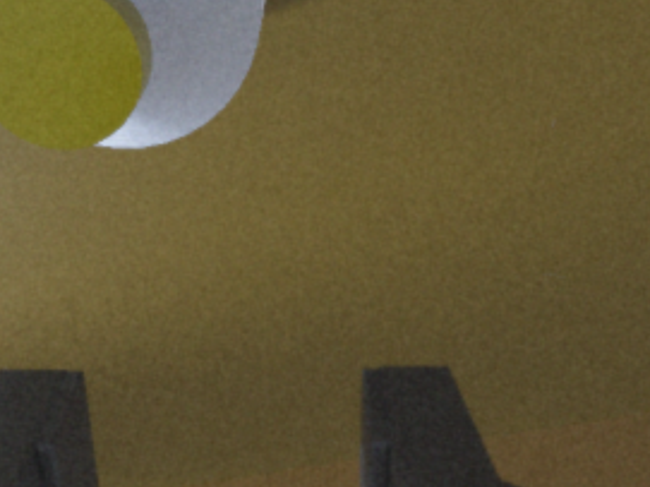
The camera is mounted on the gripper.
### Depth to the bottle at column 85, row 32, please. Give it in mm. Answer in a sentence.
Seen from the camera, the bottle at column 85, row 32 lies at a depth of 152 mm.

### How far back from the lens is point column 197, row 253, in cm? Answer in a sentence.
From the lens, point column 197, row 253 is about 38.0 cm away.

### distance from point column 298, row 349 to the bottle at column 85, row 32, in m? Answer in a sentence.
The vector from point column 298, row 349 to the bottle at column 85, row 32 has a length of 0.266 m.

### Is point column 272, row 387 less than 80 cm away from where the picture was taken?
Yes.

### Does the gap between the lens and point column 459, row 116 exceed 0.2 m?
Yes.

